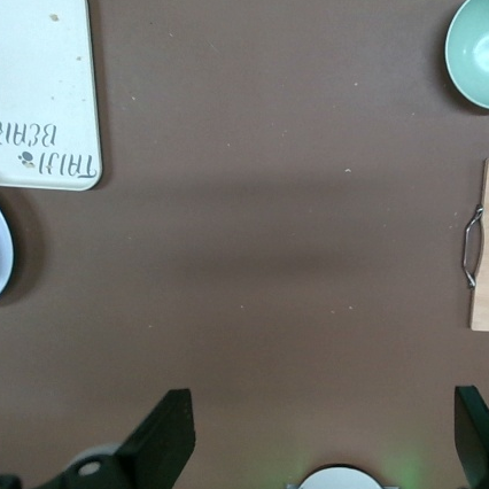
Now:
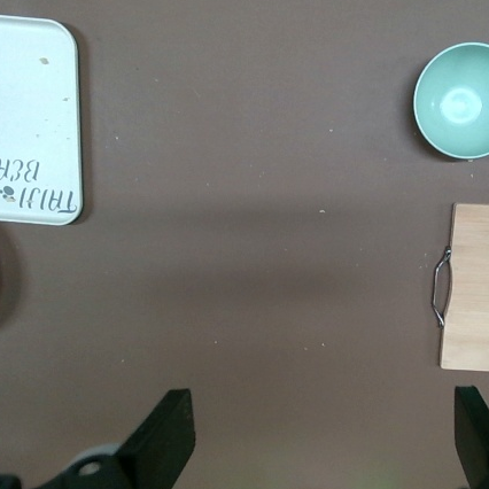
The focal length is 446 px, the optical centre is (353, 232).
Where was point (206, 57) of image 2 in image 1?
[222, 8]
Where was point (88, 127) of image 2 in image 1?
[104, 88]
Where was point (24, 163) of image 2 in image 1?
[41, 127]
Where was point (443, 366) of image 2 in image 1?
[474, 328]
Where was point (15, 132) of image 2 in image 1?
[29, 95]
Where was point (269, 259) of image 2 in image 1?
[294, 222]
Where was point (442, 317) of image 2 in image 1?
[473, 278]
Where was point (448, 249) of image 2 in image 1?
[479, 208]
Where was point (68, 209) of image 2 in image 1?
[88, 174]
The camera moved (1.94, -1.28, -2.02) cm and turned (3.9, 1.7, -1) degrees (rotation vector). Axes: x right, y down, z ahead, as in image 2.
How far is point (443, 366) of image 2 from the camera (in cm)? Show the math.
Same point in image 1: (474, 328)
Lens distortion: small
With the camera's turn undone = (474, 328) rotated by (-3.9, -1.7, 1) degrees = (460, 361)
Disparity in x = 460 − 443 = 17 px
Pixels from centre = 460 − 353 = 107 px
Depth = (focal length × move right − pixels from centre × move ahead) ÷ disparity = (446 × 1.94 − 107 × (-2.02)) ÷ 17 = (865.24 − (-216.14)) ÷ 17 = 1081.38 ÷ 17 = 63.6 cm
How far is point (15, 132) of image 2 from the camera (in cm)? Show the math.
Same point in image 1: (29, 95)
Lens distortion: too large to triangulate
Estimated depth ≈ 59.0 cm
